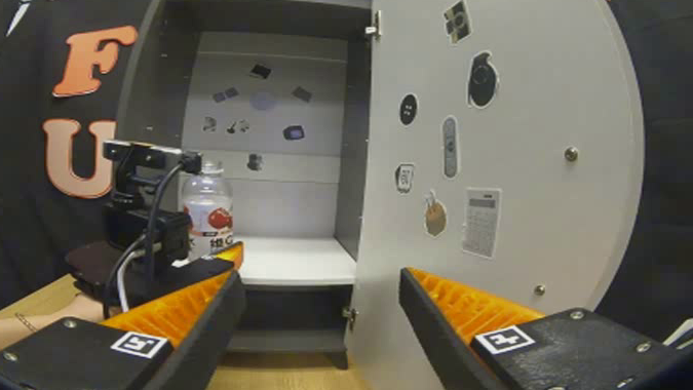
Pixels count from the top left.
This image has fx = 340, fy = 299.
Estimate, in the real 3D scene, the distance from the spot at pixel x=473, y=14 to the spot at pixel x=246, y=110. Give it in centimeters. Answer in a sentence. The spot at pixel x=473, y=14 and the spot at pixel x=246, y=110 are 65.3 cm apart.
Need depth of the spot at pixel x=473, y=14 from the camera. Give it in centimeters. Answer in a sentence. The spot at pixel x=473, y=14 is at a depth of 22.8 cm.
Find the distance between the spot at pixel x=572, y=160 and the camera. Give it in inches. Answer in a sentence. Measured from the camera, the spot at pixel x=572, y=160 is 6.0 in away.
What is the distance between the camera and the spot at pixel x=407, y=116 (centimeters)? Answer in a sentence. The distance between the lens and the spot at pixel x=407, y=116 is 37.3 cm.
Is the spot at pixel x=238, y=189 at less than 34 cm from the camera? no
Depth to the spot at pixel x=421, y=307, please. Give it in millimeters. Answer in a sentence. From the viewpoint of this photo, the spot at pixel x=421, y=307 is 123 mm away.
